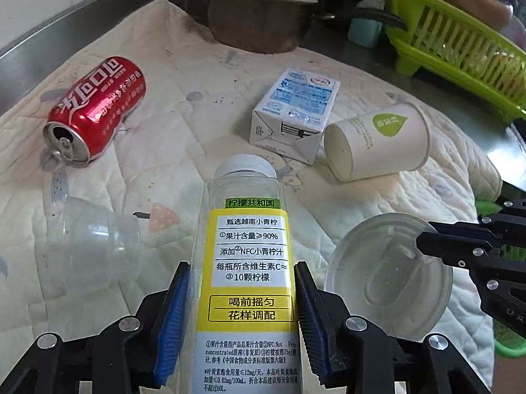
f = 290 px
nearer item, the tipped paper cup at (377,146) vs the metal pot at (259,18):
tipped paper cup
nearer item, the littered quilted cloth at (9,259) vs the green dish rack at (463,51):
littered quilted cloth
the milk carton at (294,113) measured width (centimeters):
6.4
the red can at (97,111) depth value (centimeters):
21.3
